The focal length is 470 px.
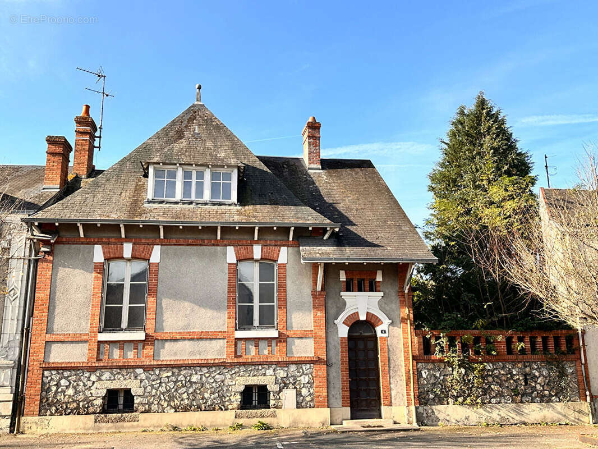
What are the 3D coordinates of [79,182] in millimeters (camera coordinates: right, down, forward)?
(-6608, -1274, 14289)

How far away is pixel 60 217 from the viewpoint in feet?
38.0

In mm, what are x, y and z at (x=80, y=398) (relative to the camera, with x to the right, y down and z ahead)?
(-5165, 4118, 11227)

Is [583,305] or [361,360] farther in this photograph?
[361,360]

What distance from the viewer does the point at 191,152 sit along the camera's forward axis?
43.0 feet

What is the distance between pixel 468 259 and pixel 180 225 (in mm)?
8657

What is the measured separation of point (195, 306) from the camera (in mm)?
12055

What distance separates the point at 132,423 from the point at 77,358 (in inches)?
80.0

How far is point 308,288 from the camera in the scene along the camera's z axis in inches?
497

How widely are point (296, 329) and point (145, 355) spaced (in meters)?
3.78

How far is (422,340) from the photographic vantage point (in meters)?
12.7

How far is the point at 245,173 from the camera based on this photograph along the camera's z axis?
13875 millimetres

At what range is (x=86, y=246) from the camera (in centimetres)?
1209

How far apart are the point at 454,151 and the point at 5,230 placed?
52.8 ft

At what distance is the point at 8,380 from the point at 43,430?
1472 millimetres

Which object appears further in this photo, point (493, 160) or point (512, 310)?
point (493, 160)

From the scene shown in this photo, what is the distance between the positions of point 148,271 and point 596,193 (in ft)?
36.2

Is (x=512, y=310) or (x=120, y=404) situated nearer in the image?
(x=120, y=404)

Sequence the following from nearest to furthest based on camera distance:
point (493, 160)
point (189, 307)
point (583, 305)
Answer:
1. point (583, 305)
2. point (189, 307)
3. point (493, 160)

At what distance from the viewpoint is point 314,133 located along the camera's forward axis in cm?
1641

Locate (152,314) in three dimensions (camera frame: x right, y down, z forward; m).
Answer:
(-3.64, 2.24, 11.84)

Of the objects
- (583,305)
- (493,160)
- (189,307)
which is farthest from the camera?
(493,160)

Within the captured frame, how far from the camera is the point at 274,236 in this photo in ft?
42.1
